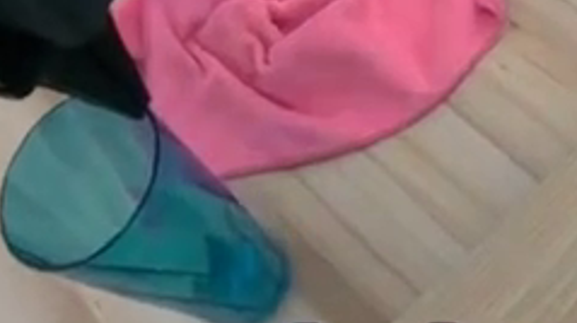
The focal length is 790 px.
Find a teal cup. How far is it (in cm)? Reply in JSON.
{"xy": [206, 271], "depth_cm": 38.6}
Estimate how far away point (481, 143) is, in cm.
46.4
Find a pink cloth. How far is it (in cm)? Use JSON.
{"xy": [312, 22], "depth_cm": 49.0}
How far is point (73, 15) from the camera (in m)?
0.273
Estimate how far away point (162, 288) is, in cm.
37.1
